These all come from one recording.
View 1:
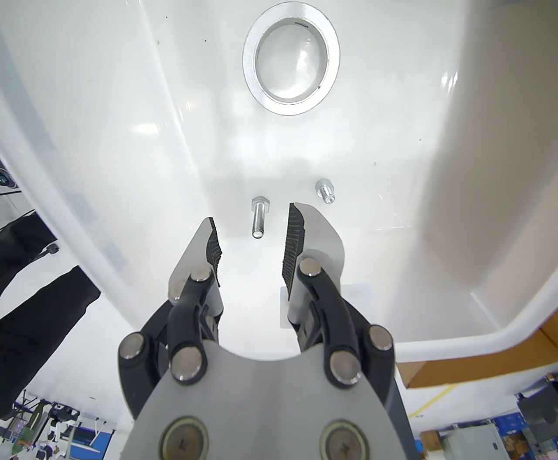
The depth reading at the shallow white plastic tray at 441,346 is 4 inches.
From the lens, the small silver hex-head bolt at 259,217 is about 6 inches away.
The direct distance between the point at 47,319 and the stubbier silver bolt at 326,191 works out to 34 inches.
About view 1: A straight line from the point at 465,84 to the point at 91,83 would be 9 inches long.
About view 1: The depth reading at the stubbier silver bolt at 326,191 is 6 inches.
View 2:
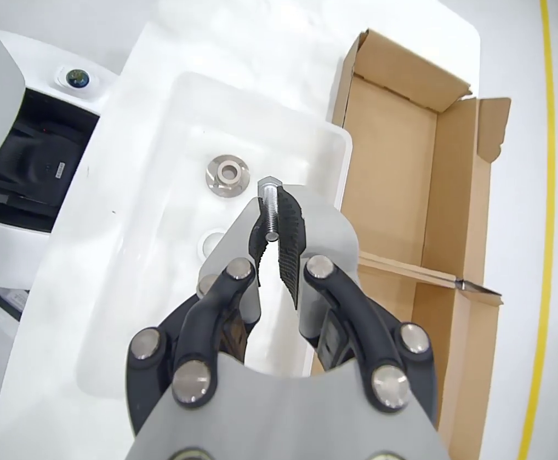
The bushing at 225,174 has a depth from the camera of 13 inches.
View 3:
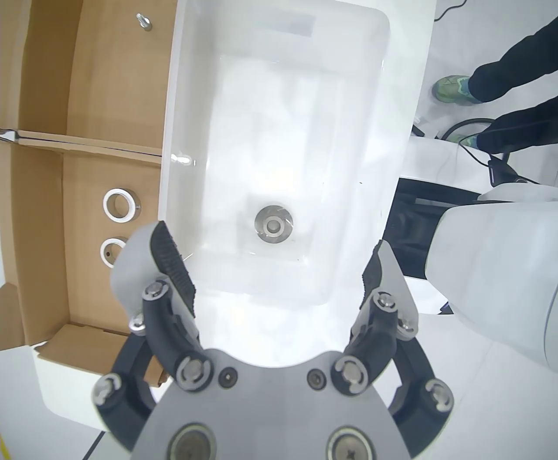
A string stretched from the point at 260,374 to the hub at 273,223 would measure 9 inches.
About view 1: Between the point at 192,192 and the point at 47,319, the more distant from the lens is the point at 47,319.
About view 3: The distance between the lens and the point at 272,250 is 12 inches.
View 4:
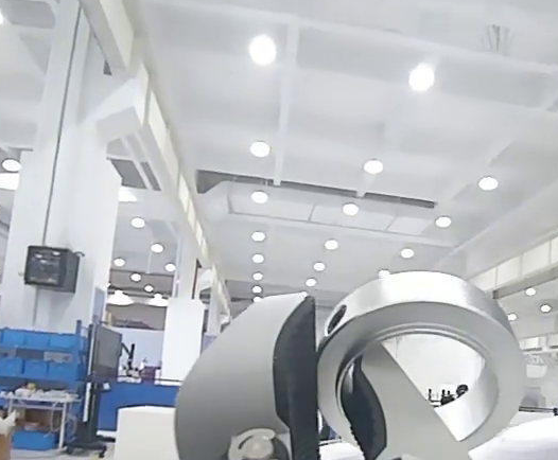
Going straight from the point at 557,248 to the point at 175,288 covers 262 inches.
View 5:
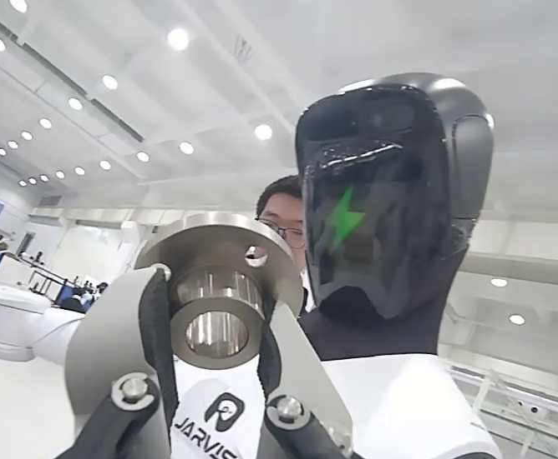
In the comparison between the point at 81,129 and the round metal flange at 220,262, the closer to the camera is the round metal flange at 220,262.
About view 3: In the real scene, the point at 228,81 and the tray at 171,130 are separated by 5 inches, point to point.
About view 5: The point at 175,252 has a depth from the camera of 5 inches.
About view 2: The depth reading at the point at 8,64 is 11 inches.
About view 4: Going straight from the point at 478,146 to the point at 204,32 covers 155 inches.
